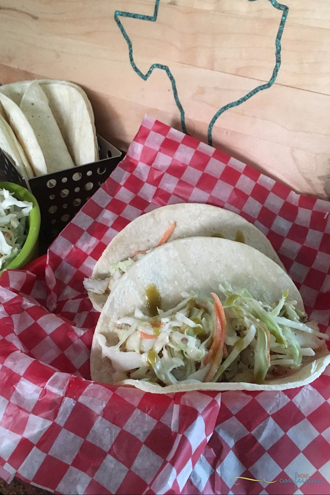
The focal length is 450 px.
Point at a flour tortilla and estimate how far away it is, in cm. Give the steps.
Location: (184, 228)
Opposite edges: (97, 262), (247, 221)
Size in pixels = √((247 - 97)² + (262 - 221)²) = 156 px
Real size ≈ 11.8 cm
Distance from the camera = focal length × real size / size in pixels = 450 × 11.8 / 156 = 34.0 cm
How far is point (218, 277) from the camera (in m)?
0.31
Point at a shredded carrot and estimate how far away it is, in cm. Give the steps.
Location: (217, 340)
Opposite edges: (209, 380), (217, 295)
Size in pixels = √((217 - 209)² + (380 - 295)²) = 85 px
Real size ≈ 5.3 cm
Distance from the camera = focal length × real size / size in pixels = 450 × 5.3 / 85 = 28.1 cm
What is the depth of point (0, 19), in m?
0.41
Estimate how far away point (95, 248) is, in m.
0.36
